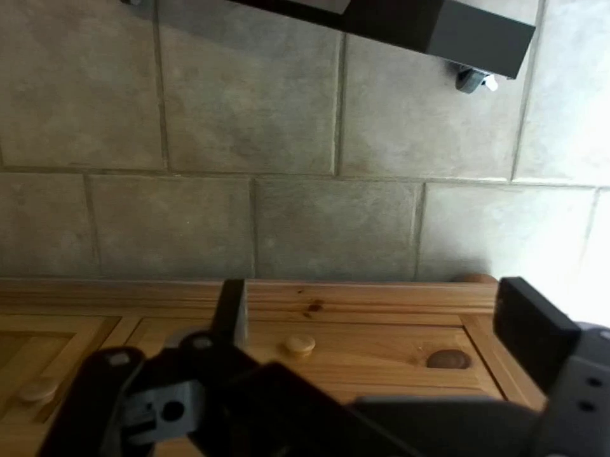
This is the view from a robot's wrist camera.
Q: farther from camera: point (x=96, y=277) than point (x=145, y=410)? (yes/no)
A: yes
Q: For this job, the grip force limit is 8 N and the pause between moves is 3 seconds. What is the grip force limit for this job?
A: The grip force limit is 8 N.
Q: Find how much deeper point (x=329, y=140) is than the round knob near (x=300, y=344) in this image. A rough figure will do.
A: about 5 inches
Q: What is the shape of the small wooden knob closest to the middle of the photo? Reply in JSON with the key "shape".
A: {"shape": "round"}
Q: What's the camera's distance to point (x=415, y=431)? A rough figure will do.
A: about 3 inches
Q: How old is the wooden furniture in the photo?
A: I can't tell the age of the wooden furniture from the photo.
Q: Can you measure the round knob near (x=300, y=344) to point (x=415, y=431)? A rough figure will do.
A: about 24 inches
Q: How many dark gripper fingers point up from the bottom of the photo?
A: There are two dark gripper fingers.
